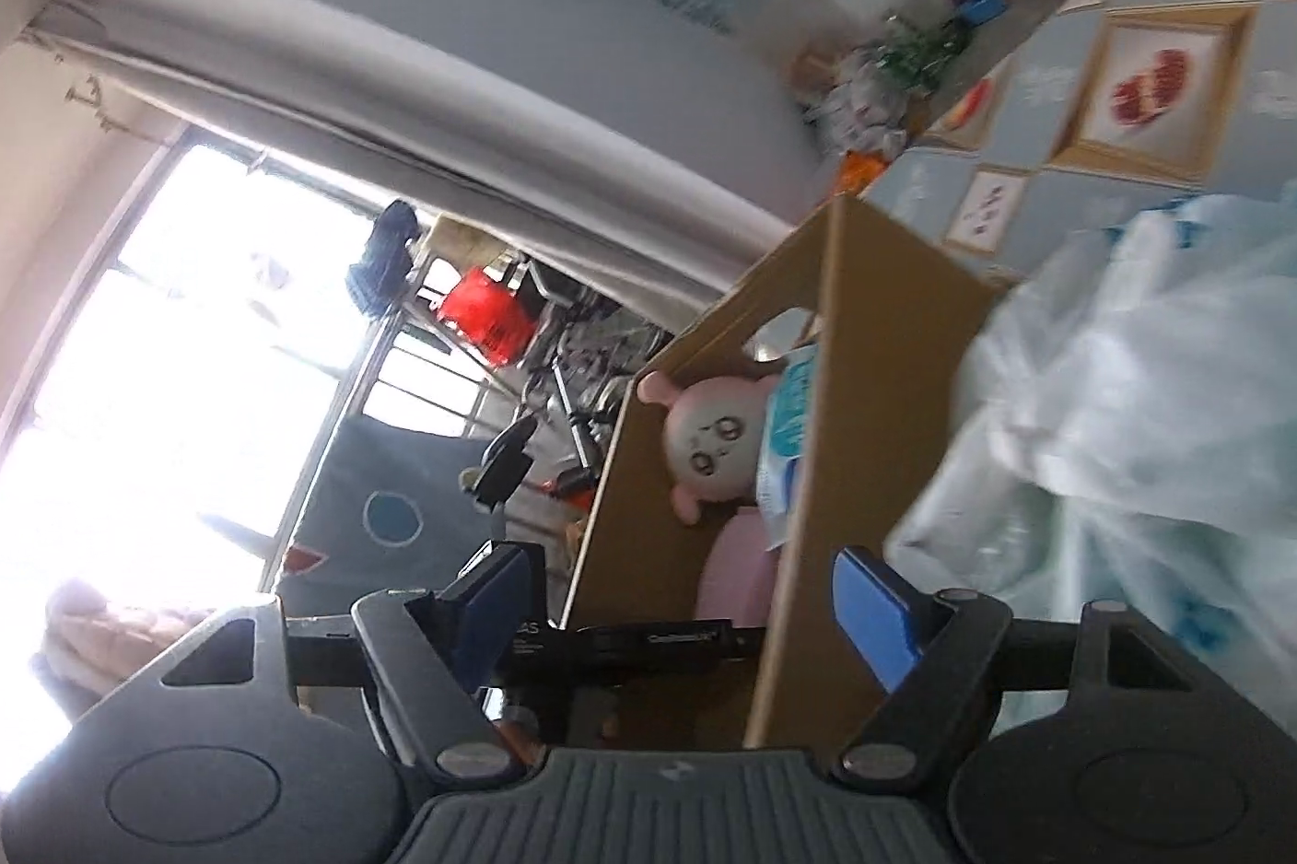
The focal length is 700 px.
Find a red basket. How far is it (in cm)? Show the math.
Location: (481, 308)
Opposite edges: (469, 341), (511, 293)
Size in the image = √((511 - 469)² + (341 - 293)²) = 64 px
Real size ≈ 23.3 cm
Distance from the camera = focal length · real size / size in the image = 700 · 23.3 / 64 = 254.8 cm
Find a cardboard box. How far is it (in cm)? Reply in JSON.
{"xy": [900, 311], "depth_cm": 34.6}
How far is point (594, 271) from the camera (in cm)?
185.7
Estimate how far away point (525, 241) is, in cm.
176.2
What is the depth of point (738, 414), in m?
0.518
